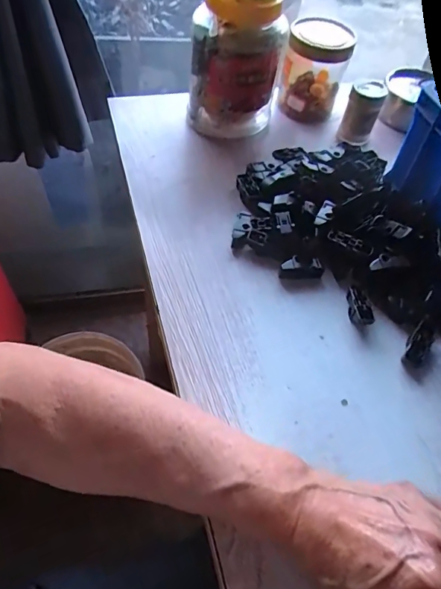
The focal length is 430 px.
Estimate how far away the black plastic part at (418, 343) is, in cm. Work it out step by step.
Edges: (428, 320), (410, 367)
Real span ≈ 4.7 cm
Span in pixels = √((428 - 410)² + (367 - 320)²) = 50 px
Distance = focal length · real span / span in pixels = 430 · 4.7 / 50 = 40.4 cm
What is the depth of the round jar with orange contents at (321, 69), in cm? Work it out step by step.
Edges: (326, 18), (306, 123)
Real span ≈ 14.9 cm
Span in pixels = √((326 - 306)² + (123 - 18)²) = 107 px
Distance = focal length · real span / span in pixels = 430 · 14.9 / 107 = 59.9 cm
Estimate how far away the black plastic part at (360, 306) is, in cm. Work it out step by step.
Edges: (353, 285), (362, 326)
Real span ≈ 4.2 cm
Span in pixels = √((362 - 353)² + (326 - 285)²) = 42 px
Distance = focal length · real span / span in pixels = 430 · 4.2 / 42 = 43.0 cm
